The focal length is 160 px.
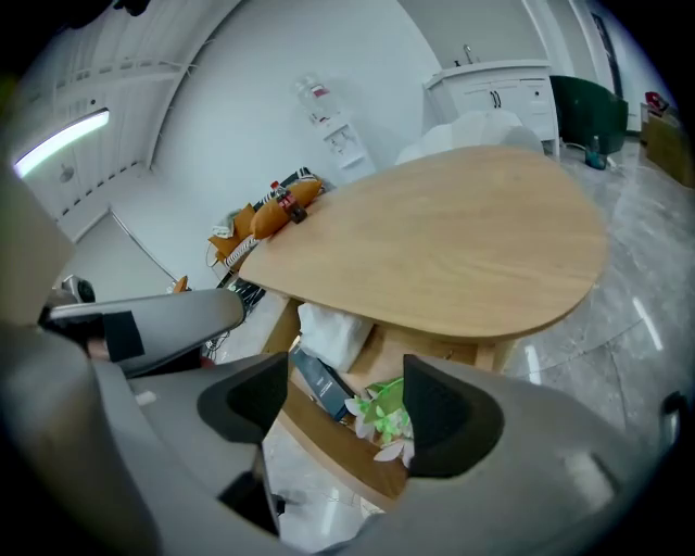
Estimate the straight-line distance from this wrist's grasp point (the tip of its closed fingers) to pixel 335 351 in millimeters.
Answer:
130

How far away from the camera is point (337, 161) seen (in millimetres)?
1246

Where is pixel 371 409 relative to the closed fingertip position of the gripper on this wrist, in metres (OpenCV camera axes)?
(0.037, 0.094, 0.042)

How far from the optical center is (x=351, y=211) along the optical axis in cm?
36.1

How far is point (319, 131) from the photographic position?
3.555 feet

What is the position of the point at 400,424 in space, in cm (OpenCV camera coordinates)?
(5.5, 14.8, 12.5)

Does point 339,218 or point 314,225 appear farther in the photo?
point 314,225

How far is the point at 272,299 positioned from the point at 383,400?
127.7 cm

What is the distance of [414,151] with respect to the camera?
2.851ft

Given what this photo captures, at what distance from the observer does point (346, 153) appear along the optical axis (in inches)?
46.78

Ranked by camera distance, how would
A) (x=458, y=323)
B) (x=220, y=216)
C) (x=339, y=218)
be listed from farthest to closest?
(x=220, y=216)
(x=339, y=218)
(x=458, y=323)

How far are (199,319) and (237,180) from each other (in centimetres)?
248.8

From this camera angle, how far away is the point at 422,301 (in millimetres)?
133

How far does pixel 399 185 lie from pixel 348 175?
1197mm

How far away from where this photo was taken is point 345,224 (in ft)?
1.07

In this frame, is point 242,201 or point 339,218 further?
point 242,201

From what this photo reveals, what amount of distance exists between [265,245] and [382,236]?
53.8 cm

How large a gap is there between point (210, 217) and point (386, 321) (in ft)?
10.68

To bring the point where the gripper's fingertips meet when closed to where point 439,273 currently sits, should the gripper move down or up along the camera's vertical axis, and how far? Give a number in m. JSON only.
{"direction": "up", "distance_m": 0.055}

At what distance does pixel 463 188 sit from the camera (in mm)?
202

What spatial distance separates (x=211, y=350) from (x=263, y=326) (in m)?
0.83

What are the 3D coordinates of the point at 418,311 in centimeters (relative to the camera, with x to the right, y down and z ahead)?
(6.3, 3.1, 13.0)

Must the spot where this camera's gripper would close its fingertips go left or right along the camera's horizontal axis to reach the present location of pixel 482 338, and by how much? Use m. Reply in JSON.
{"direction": "right", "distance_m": 0.104}

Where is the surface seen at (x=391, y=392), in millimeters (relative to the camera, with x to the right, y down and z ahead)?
(53, 131, 156)

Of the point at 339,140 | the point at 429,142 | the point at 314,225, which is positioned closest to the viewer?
the point at 314,225

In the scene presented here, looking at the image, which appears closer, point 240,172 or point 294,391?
point 294,391

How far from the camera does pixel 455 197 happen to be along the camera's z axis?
7.80 inches
